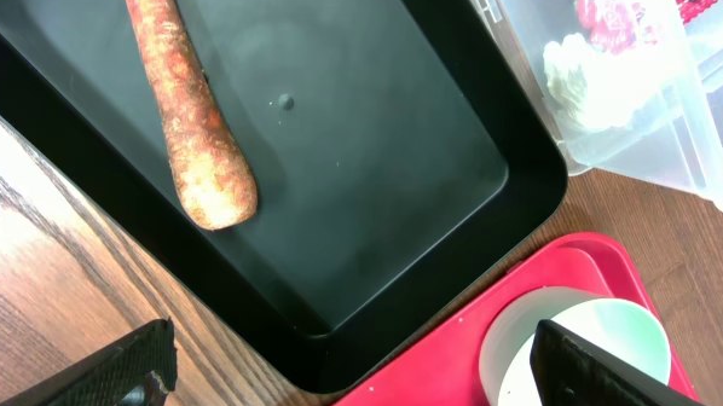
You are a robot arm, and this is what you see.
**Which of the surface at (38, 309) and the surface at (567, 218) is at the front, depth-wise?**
The surface at (38, 309)

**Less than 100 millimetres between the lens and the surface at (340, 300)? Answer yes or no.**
No

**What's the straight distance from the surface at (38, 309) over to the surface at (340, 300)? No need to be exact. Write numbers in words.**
One hundred sixty-six millimetres

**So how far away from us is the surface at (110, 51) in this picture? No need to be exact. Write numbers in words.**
One hundred eighty-eight millimetres

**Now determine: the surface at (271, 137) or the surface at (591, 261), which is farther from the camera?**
The surface at (591, 261)

